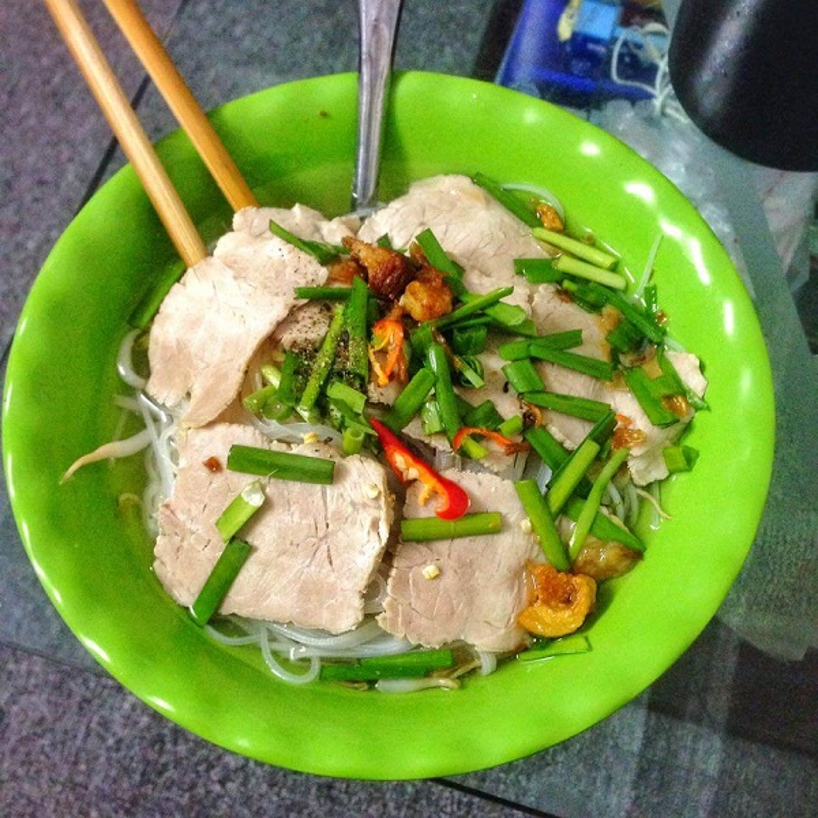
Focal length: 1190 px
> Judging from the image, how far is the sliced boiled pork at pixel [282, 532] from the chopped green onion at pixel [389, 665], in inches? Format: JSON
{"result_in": 1.8}
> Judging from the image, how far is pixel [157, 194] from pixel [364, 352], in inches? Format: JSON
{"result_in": 2.8}
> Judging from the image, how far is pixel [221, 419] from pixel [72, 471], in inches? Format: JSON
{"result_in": 1.6}
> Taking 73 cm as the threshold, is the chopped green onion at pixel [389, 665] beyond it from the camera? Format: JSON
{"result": false}
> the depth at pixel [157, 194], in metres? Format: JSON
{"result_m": 0.322}
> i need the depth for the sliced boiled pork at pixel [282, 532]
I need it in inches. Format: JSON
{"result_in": 12.2}
